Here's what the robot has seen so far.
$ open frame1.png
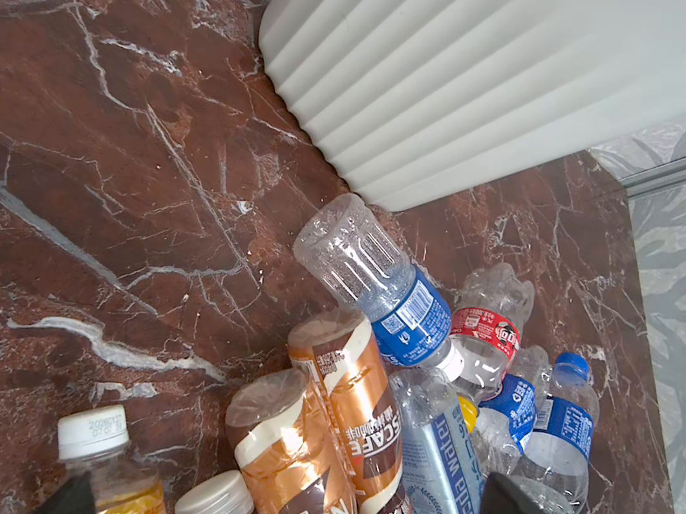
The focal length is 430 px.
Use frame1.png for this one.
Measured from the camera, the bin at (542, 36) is 9.2 in away.
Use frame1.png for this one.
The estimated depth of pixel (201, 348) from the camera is 10.7 in.
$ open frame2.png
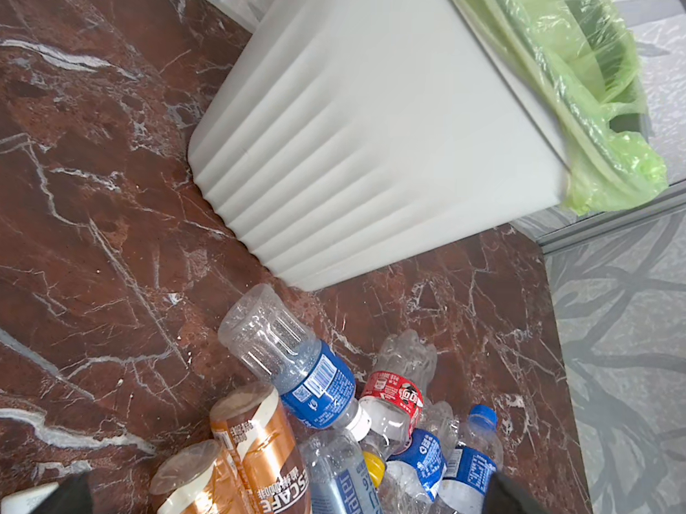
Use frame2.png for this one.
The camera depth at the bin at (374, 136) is 11.2 in.
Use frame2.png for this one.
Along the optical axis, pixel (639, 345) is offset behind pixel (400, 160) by 22.1 in.
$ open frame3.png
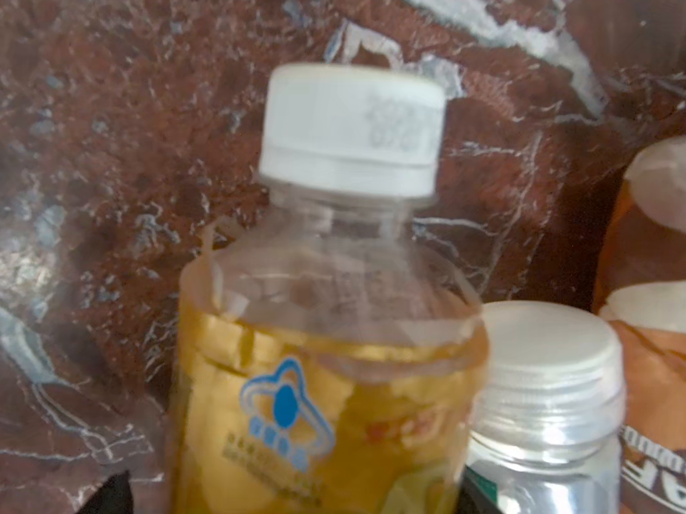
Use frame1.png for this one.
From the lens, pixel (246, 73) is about 13.6 in away.
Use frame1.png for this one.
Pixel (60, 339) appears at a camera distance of 8.6 in.
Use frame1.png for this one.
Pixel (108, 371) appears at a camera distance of 9.1 in.
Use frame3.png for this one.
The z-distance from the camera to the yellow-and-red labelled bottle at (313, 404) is 2.5 in.
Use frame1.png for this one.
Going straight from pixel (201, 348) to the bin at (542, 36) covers 9.9 in.
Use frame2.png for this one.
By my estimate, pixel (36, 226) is 12.0 in from the camera.
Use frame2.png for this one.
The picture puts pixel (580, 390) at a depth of 34.2 in.
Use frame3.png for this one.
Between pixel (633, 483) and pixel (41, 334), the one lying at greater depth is pixel (633, 483).
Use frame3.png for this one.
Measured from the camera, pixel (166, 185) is 3.7 in away.
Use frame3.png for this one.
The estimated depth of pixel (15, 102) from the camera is 3.1 in.
